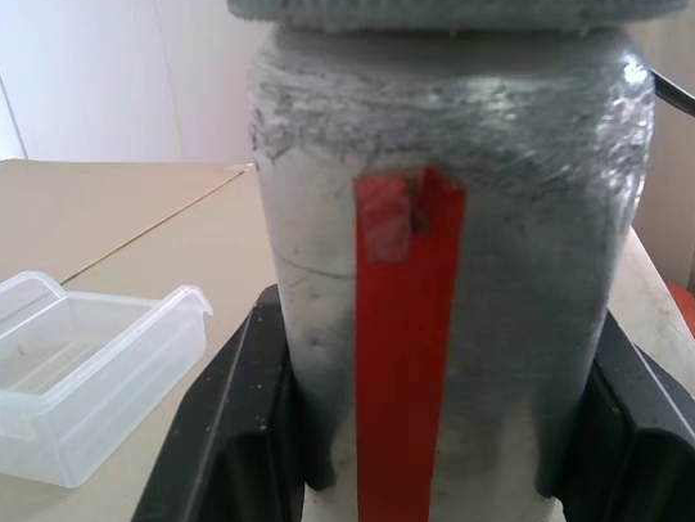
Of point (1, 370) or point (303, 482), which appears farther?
point (1, 370)

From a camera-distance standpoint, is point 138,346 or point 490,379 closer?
point 490,379

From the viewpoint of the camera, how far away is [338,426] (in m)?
0.066

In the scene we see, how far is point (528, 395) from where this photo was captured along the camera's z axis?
0.196 ft

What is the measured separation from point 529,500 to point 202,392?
0.048m

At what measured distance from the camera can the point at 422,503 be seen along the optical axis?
68 mm

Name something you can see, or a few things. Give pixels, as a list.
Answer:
- clear plastic box (73, 376)
- jar (451, 337)

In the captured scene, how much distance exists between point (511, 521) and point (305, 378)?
37 millimetres

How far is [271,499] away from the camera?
63mm

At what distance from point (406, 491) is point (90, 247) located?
0.416 meters

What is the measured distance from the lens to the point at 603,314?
0.197ft

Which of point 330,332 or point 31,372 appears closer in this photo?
point 330,332

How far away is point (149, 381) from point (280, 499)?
6.99 inches

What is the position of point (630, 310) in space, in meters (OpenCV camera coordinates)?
(0.155, 0.027, 0.270)

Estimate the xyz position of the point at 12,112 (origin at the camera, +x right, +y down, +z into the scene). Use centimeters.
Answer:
(-48.4, -21.5, 74.1)

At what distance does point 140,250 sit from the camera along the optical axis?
1.355ft

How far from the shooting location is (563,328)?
57 mm

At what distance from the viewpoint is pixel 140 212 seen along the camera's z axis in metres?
0.495
